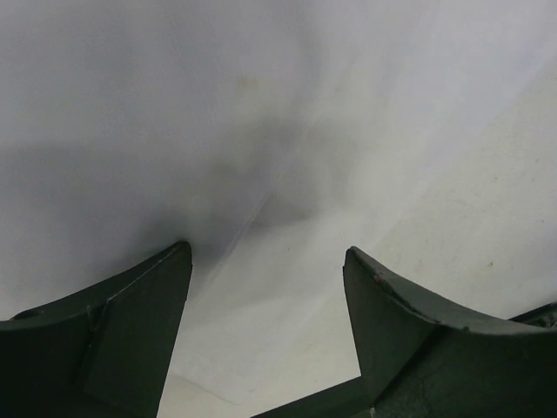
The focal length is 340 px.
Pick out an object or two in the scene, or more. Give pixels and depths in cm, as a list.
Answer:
- cloth (262, 287): 18.6 cm

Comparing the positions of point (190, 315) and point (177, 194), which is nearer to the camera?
point (177, 194)

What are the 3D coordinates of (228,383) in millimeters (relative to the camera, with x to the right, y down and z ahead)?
(-31, 110, 220)

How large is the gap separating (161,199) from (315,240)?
0.281 ft

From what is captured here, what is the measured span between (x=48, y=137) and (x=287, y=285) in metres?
0.134

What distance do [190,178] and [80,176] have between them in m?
0.038

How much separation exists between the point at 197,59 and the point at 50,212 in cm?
7.3

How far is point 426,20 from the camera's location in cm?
14.4

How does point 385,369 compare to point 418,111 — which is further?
point 418,111

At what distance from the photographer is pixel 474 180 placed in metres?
0.221

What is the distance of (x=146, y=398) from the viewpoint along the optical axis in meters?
0.103

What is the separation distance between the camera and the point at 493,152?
214mm

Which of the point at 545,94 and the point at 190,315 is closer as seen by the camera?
the point at 190,315

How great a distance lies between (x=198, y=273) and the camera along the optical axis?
16.1 cm

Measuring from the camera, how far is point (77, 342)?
0.222 feet

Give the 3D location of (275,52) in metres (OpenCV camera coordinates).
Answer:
(0.000, -0.058, 0.124)

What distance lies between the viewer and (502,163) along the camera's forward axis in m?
0.225

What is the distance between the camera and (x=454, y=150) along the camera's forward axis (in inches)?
7.71
